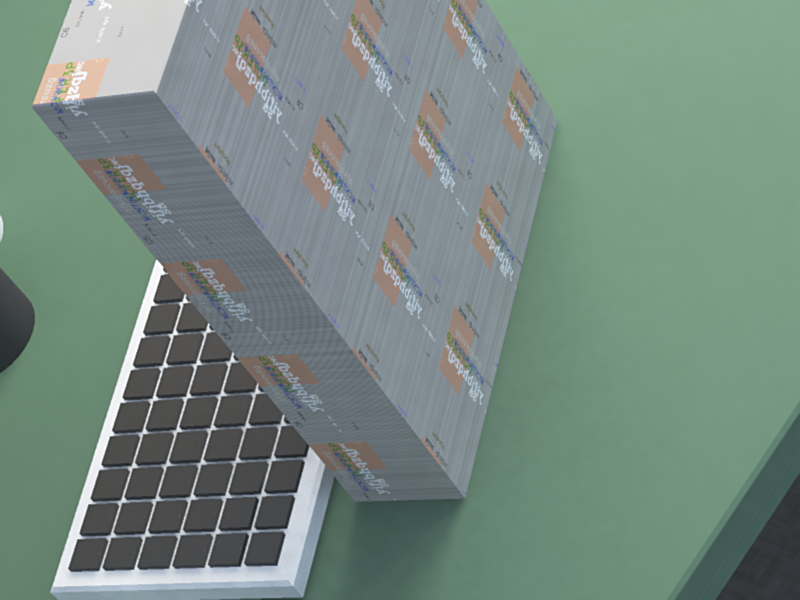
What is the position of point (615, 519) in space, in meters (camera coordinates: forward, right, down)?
(1.156, 0.092, 0.094)

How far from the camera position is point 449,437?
118.7 cm

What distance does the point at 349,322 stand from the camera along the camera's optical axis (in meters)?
1.112

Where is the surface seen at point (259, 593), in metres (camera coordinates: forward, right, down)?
(1.208, -0.063, 0.132)

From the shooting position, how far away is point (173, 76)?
1.003 meters

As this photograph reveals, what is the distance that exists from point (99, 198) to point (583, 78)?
273 millimetres

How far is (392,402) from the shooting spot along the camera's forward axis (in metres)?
1.141

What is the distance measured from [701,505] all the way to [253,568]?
0.207 metres

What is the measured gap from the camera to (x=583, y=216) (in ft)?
4.157

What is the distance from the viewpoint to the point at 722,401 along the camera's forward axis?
3.835 ft

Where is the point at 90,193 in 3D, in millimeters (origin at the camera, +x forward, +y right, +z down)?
(1426, -164, -56)

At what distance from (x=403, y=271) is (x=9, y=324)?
0.289m

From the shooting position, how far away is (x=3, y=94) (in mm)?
1506

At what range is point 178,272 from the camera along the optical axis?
43.02 inches

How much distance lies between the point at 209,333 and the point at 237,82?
278 millimetres

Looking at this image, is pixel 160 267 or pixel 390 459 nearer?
pixel 390 459

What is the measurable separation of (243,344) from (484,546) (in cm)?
14.4

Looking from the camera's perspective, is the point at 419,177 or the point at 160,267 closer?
the point at 419,177

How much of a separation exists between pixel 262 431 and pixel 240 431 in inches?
0.49

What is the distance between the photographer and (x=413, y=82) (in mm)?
1177
